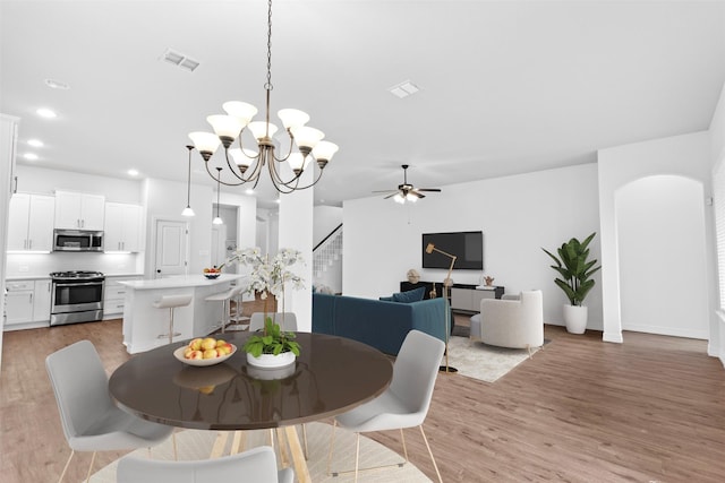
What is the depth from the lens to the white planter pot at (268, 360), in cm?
169.7
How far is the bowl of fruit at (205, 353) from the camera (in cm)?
174.4
